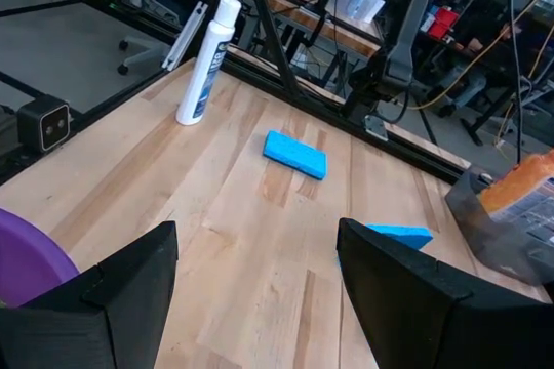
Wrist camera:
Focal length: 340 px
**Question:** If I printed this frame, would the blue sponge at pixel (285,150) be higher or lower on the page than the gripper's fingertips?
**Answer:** higher

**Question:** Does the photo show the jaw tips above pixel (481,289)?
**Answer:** yes

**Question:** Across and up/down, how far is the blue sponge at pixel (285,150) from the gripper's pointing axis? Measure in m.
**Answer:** 0.073 to the right, 0.082 down

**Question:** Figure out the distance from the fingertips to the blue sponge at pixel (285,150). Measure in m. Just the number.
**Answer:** 0.431

